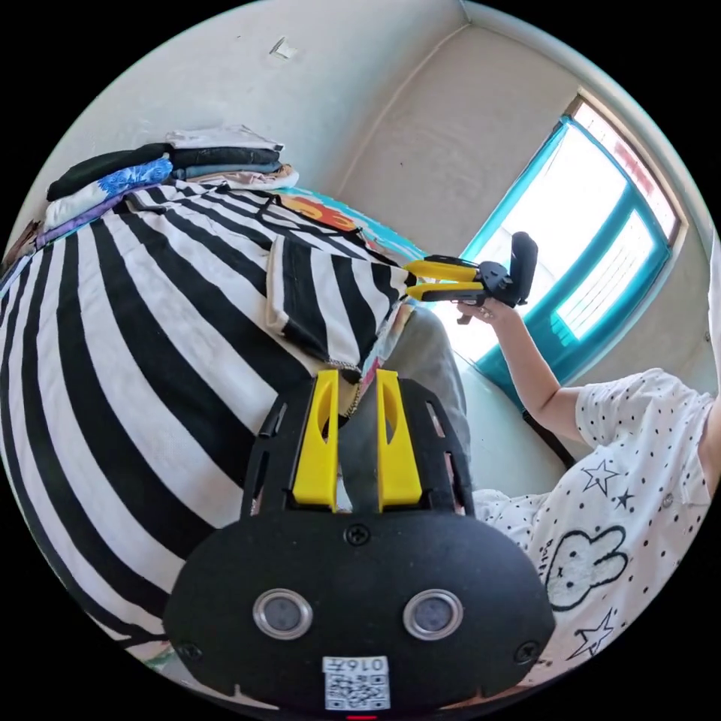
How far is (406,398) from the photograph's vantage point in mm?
98

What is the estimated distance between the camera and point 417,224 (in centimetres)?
175.8

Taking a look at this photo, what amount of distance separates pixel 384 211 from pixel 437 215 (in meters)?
0.532

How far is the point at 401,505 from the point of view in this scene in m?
0.060

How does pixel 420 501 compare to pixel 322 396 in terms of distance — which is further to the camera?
pixel 322 396

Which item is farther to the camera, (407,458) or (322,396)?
(322,396)

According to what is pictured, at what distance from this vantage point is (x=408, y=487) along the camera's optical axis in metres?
0.062

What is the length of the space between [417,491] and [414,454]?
0.58 inches

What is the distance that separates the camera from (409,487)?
0.204 feet

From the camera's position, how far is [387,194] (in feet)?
5.522

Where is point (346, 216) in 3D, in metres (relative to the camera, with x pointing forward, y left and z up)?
(0.705, 0.061, 0.587)

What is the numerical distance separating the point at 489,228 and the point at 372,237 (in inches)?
67.08

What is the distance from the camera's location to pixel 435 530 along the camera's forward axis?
4.5 centimetres

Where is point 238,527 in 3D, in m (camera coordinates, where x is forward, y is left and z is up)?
(0.044, 0.036, -0.047)

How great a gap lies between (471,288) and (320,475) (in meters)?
0.316

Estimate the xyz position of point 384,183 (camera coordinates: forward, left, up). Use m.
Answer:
(1.622, -0.226, 1.813)

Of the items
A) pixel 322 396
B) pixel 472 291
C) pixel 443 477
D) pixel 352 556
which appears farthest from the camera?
pixel 472 291

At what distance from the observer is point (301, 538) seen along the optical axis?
0.043m

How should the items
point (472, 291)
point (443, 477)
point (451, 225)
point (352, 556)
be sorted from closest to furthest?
point (352, 556)
point (443, 477)
point (472, 291)
point (451, 225)

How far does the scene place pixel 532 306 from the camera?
1.751 metres

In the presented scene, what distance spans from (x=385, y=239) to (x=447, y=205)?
4.892 feet

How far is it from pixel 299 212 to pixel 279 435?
72.4cm
